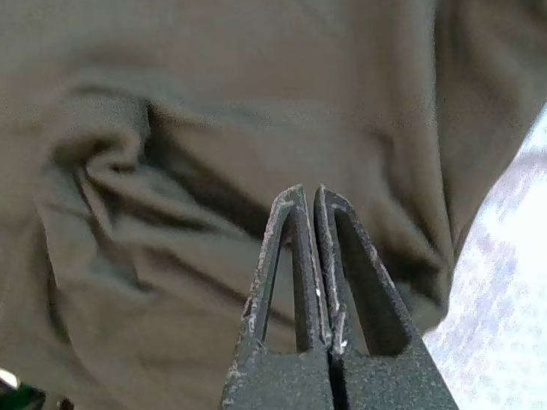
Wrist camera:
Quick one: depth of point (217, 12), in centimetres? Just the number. 17.2
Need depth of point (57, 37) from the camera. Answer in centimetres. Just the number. 18.3
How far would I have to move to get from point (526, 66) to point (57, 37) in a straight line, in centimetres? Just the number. 16.8
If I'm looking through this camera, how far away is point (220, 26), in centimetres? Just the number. 17.3
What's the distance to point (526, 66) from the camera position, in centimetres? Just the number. 15.2
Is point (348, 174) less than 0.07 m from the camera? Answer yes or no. no
